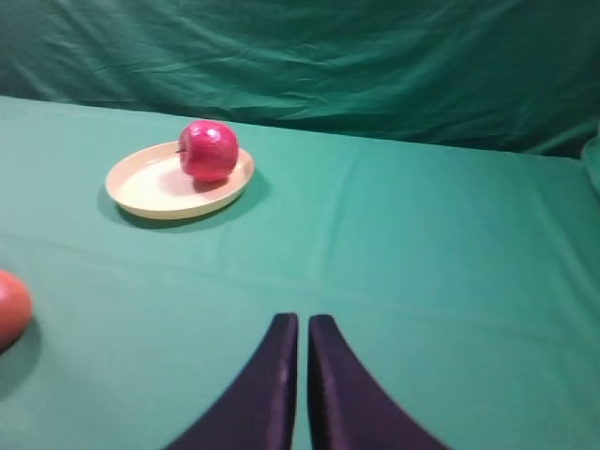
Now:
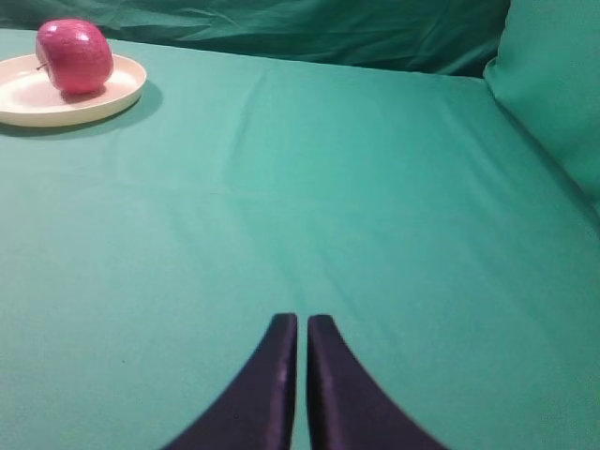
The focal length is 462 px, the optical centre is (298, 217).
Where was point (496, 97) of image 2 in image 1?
[593, 184]
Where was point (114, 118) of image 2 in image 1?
[226, 208]
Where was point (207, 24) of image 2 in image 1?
[306, 106]
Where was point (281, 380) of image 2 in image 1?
on the gripper
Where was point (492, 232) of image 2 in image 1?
[581, 352]
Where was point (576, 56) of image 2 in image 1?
out of view
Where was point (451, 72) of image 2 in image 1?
[546, 150]
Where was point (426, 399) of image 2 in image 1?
out of view
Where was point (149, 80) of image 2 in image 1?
[256, 168]
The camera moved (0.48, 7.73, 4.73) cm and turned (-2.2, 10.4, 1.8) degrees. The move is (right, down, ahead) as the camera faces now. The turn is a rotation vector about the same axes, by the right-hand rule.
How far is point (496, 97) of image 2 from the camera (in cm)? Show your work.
Same point in image 1: (593, 184)
Lens distortion: small
Corrected for the turn = (593, 184) rotated by (2.2, -10.4, -1.8) degrees = (486, 163)
Parallax in y = 163 - 97 = 66 px
Pixels from centre = 163 - 217 = -54 px
Depth = (focal length * move down - pixels from centre * move ahead) / parallax = (462 * 7.73 - (-54) * 4.73) / 66 = (3571.26 - (-255.42)) / 66 = 3826.68 / 66 = 58.0 cm
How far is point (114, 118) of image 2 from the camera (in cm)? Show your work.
Same point in image 1: (226, 208)
Lens distortion: small
Corrected for the turn = (226, 208) rotated by (2.2, -10.4, -1.8) degrees = (136, 193)
Parallax in y = 193 - 118 = 75 px
Pixels from centre = 193 - 217 = -24 px
Depth = (focal length * move down - pixels from centre * move ahead) / parallax = (462 * 7.73 - (-24) * 4.73) / 75 = (3571.26 - (-113.52)) / 75 = 3684.78 / 75 = 49.1 cm
